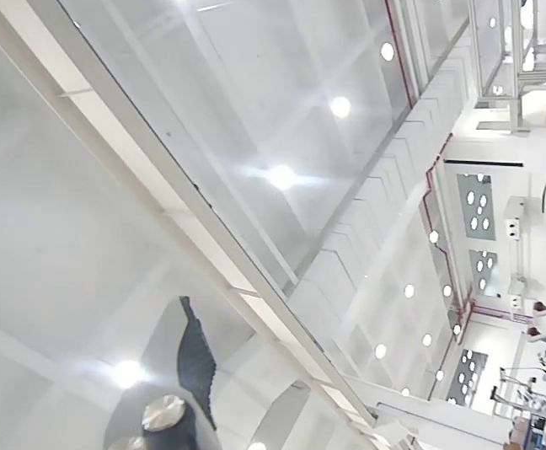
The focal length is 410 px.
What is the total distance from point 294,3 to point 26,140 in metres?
2.40

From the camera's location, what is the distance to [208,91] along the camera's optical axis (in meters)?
3.28

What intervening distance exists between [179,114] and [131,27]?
0.57 m

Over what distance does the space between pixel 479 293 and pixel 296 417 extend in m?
3.63

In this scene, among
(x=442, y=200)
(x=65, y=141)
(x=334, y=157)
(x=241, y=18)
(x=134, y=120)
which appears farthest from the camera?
(x=442, y=200)

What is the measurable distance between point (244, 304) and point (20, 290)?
4.813ft

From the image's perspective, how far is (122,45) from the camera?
282.8 cm

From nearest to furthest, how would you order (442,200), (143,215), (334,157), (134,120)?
(134,120) → (143,215) → (334,157) → (442,200)

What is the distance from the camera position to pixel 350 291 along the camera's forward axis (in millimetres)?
4269

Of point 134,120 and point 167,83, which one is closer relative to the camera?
point 134,120

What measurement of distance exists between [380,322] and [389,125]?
247.5 cm

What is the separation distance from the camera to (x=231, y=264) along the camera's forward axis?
9.981ft

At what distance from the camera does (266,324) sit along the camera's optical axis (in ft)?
11.45

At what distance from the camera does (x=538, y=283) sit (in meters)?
5.10

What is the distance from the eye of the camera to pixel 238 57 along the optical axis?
341.6 cm

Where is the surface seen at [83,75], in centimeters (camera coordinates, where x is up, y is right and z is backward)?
(72.6, -90.3, -226.1)

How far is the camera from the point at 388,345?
5307 mm

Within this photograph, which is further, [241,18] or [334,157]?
[334,157]

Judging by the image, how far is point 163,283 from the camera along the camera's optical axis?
3213mm

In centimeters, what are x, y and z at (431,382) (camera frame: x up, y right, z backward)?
(-242.5, 244.9, -576.5)

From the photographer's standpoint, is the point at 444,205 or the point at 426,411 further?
the point at 444,205

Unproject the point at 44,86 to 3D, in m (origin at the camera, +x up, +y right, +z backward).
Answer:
(0.713, -1.165, -2.420)

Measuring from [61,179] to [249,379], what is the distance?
6.953 ft
